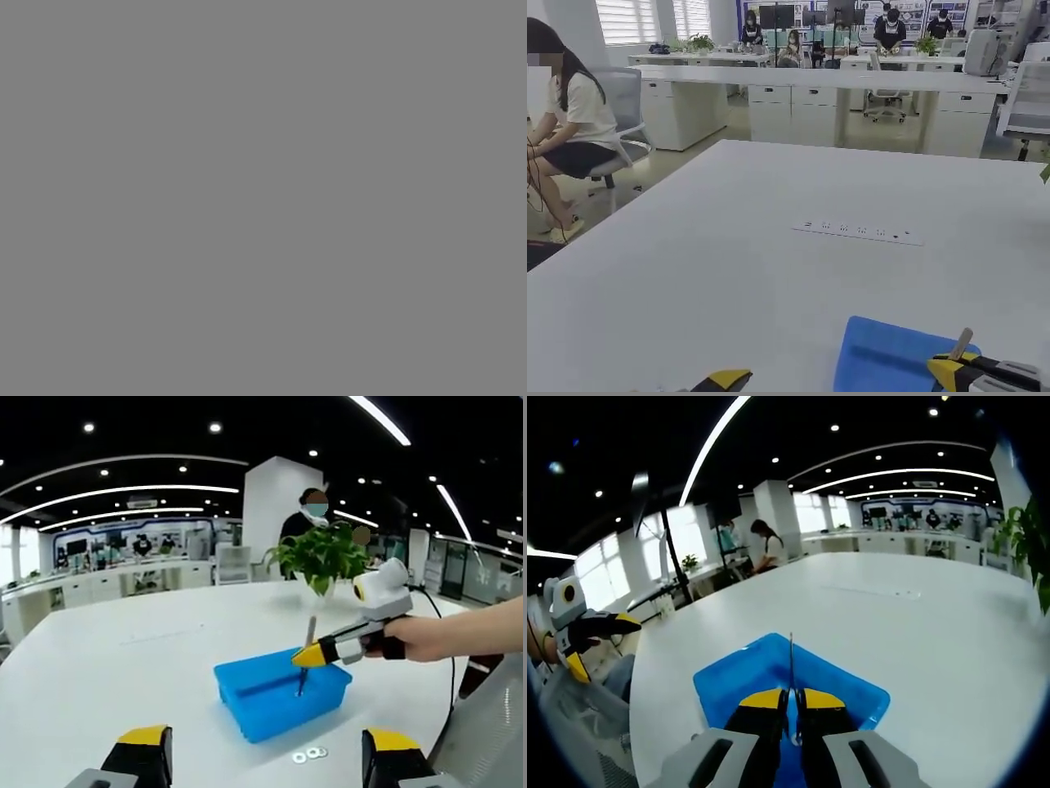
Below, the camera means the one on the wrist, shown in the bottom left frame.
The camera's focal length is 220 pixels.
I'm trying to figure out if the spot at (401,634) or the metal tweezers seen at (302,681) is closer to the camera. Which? the spot at (401,634)
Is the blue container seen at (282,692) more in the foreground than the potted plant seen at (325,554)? yes
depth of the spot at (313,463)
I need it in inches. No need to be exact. 130 inches
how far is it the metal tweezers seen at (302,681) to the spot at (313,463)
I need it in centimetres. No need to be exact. 391 centimetres
